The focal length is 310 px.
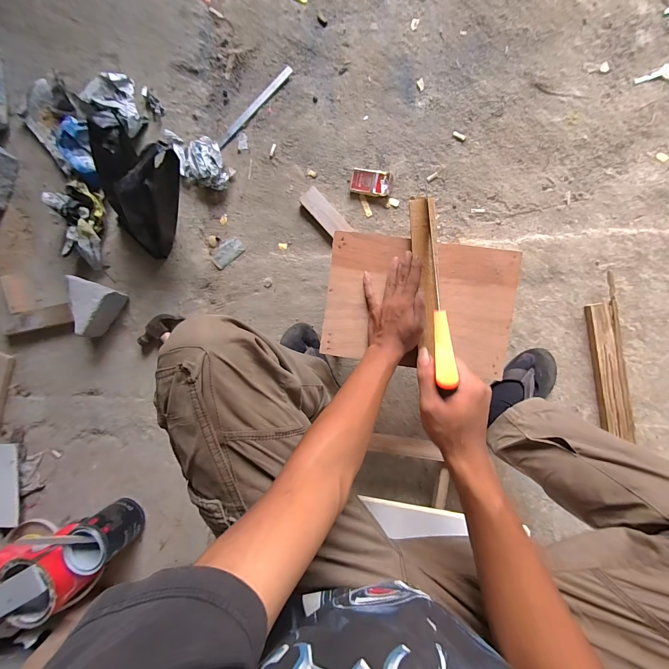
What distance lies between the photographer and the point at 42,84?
0.785 m

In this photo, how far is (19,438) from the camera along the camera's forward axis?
32.99 inches

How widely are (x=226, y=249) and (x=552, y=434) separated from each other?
80.7 centimetres

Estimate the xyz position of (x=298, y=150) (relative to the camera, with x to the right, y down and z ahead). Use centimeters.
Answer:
(-9.1, -46.3, 77.6)

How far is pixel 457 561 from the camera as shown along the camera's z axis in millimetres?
421

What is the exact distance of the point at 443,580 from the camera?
0.390 meters

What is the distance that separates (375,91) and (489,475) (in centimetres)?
85.2

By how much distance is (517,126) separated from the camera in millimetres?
719

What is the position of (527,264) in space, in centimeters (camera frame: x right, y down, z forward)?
(44.7, -16.2, 71.5)

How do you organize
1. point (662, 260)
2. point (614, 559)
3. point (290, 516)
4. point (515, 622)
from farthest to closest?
point (662, 260)
point (614, 559)
point (515, 622)
point (290, 516)

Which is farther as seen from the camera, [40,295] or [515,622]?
[40,295]

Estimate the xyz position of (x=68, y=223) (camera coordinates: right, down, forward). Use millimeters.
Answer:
(-655, -272, 760)

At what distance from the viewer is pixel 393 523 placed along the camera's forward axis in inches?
19.95

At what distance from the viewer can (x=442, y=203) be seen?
752mm

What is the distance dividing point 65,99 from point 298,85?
0.594m

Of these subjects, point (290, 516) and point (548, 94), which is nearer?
point (290, 516)

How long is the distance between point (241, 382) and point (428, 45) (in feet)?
2.942

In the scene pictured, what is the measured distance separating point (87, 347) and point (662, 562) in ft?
3.619

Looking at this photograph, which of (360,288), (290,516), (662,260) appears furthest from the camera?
(662,260)

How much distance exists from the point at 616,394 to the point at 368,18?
104.2 cm

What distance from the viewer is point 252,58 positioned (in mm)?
784

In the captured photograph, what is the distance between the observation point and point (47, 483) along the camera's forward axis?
0.836m

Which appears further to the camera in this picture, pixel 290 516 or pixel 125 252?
pixel 125 252
